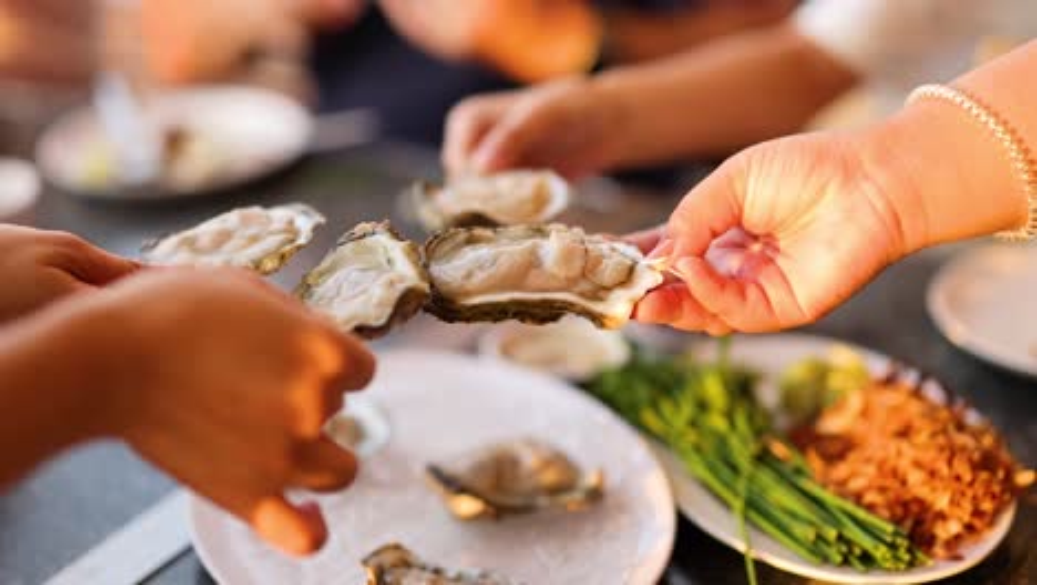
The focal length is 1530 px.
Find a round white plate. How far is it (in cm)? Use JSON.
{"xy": [200, 111], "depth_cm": 125.6}
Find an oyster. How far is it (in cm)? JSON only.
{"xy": [535, 275], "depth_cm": 70.7}
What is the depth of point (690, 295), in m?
0.726
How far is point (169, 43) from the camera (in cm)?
141.2
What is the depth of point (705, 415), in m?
0.834
